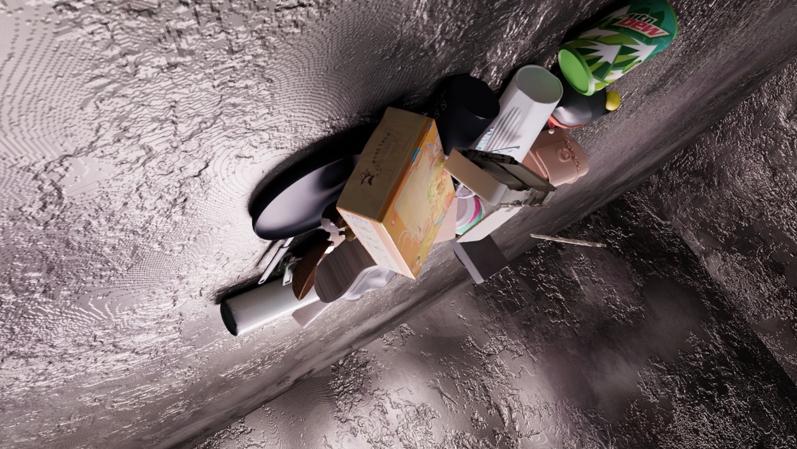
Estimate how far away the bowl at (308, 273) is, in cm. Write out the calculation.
Edge pixels: (329, 240), (297, 299)
Physical span parallel to the image plane ≈ 11.5 cm
Span in the image = √((329 - 297)² + (299 - 240)²) = 67 px
Focal length ≈ 570 px
Depth = focal length · physical span / span in the image = 570 · 11.5 / 67 = 97.8 cm
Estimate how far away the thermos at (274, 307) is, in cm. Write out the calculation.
Edge pixels: (224, 324), (313, 287)
Physical span parallel to the image plane ≈ 17.5 cm
Span in the image = √((313 - 224)² + (324 - 287)²) = 96 px
Depth = focal length · physical span / span in the image = 570 · 17.5 / 96 = 103.9 cm
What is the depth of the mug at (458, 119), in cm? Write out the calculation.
Edge pixels: (495, 94), (444, 153)
Physical span parallel to the image plane ≈ 10.2 cm
Span in the image = √((495 - 444)² + (153 - 94)²) = 78 px
Depth = focal length · physical span / span in the image = 570 · 10.2 / 78 = 74.5 cm
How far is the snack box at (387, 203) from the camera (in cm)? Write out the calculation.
Edge pixels: (434, 119), (369, 254)
Physical span parallel to the image plane ≈ 19.2 cm
Span in the image = √((434 - 369)² + (254 - 119)²) = 150 px
Depth = focal length · physical span / span in the image = 570 · 19.2 / 150 = 73.0 cm
